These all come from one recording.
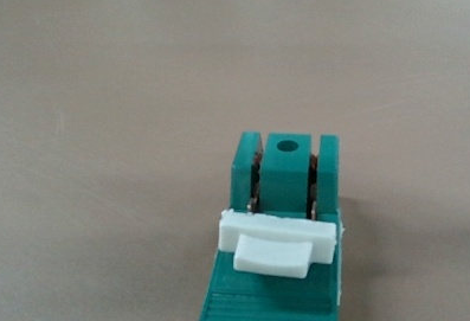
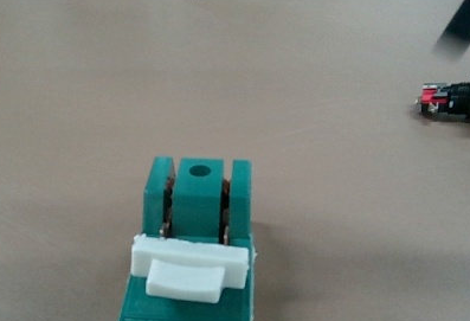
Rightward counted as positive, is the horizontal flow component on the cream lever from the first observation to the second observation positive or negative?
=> negative
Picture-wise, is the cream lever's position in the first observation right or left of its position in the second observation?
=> right
